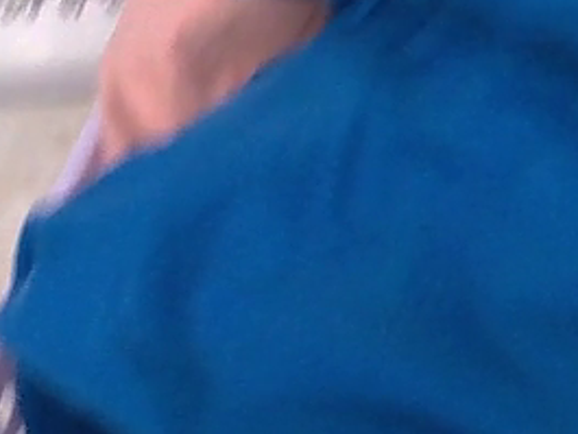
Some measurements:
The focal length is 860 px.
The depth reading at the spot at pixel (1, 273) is 35.5 cm.
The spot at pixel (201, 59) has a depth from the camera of 27.1 cm.
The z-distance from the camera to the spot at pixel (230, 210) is 18.7 cm.
